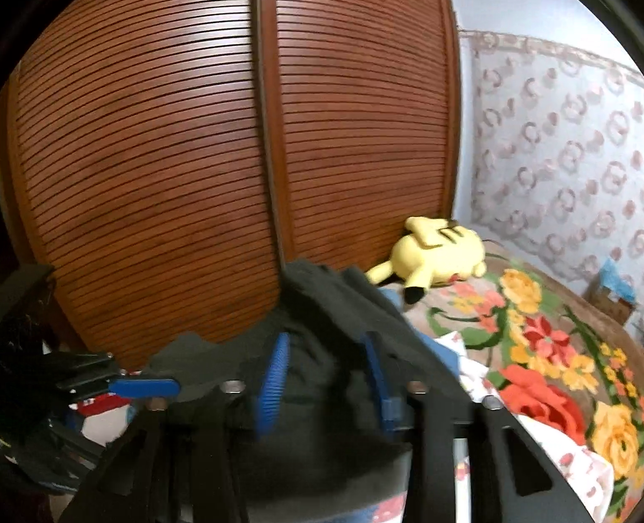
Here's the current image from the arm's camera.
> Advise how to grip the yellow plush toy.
Gently, around its soft body.
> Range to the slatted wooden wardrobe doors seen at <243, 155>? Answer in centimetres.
55.0 cm.
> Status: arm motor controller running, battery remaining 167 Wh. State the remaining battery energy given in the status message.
The remaining battery energy is 167 Wh.
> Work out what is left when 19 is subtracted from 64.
Subtracting 19 from 64 leaves 45.
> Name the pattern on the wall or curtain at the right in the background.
Rings and dots.
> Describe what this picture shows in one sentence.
A robot gripper with blue-edged black fingers is at a dark piece of fabric on a bed with floral bedding, with a yellow plush toy and slatted brown wooden panels behind it.
